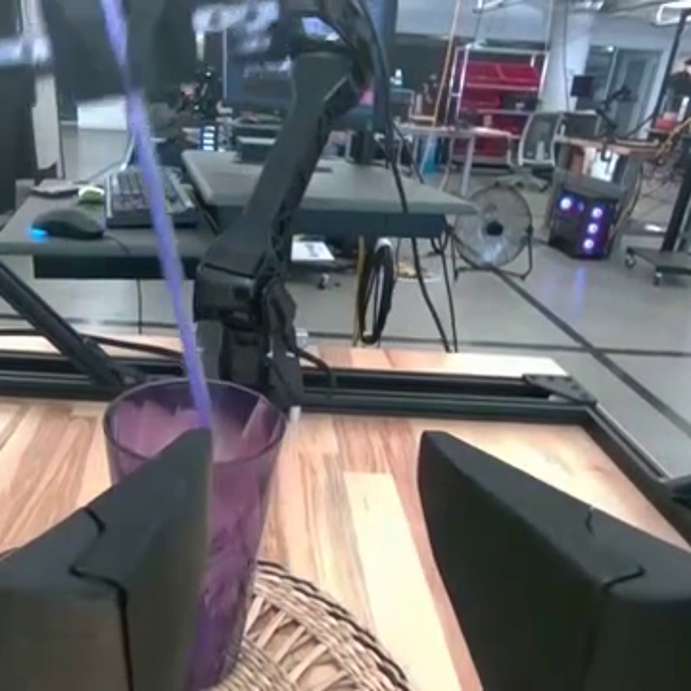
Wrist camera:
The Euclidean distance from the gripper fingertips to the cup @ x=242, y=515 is 198 mm.
